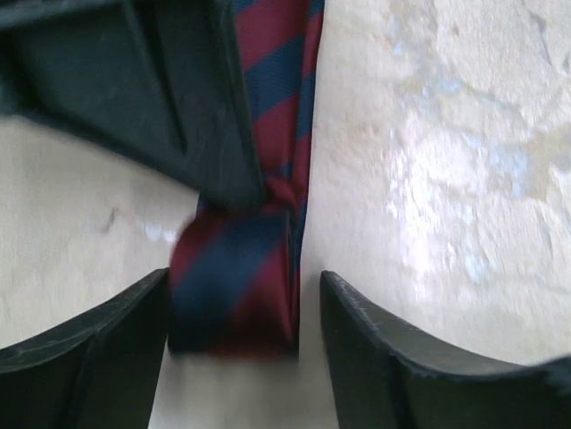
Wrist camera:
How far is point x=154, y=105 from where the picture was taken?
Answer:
The depth is 10.7 cm.
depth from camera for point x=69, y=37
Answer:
It's 9.3 cm away.
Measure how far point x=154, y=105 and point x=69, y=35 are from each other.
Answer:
Roughly 2.6 cm in a straight line.
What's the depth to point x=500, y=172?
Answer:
Around 16.5 cm.
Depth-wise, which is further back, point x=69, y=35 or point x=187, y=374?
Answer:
Point x=187, y=374 is more distant.
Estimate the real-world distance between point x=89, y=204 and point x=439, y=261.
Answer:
Approximately 14.6 cm.
